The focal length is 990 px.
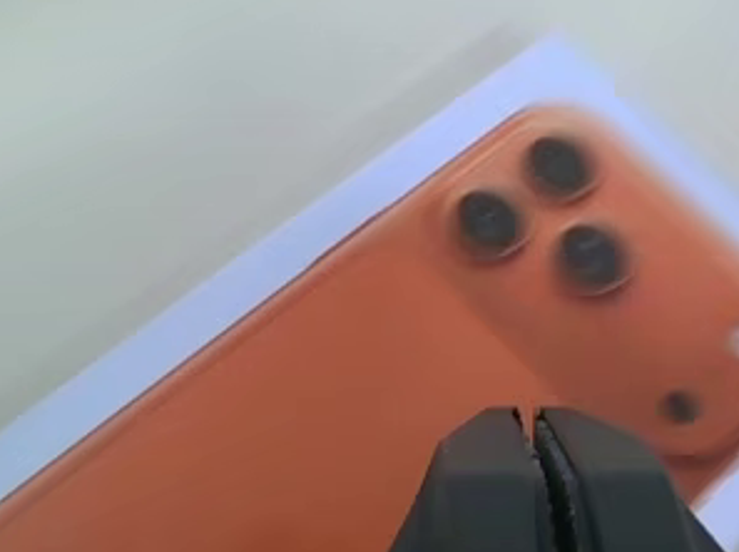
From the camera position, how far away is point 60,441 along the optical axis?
16.7 centimetres

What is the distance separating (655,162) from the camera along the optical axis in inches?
8.60

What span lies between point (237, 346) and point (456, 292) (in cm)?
4.1

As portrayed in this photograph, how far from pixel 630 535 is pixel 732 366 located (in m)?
0.120

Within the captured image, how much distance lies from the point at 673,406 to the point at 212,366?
3.19 inches

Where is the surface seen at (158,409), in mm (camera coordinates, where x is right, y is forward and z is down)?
(-33, 156, 21)

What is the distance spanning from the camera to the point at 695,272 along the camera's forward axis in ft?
0.609

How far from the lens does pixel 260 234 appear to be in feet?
0.658

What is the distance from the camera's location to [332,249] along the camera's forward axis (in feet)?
0.603

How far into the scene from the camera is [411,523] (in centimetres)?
7.4

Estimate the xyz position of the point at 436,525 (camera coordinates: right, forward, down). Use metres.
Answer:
(0.005, 0.071, 0.018)

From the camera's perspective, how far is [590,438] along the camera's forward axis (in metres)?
0.081

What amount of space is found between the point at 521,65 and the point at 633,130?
0.030 meters

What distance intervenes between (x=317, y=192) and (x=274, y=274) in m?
0.023

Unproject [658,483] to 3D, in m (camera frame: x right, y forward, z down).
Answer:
(0.022, 0.073, 0.016)

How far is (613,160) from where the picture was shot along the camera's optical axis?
0.197 metres

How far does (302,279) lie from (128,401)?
0.037 m

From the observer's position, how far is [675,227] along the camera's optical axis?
19.1 centimetres
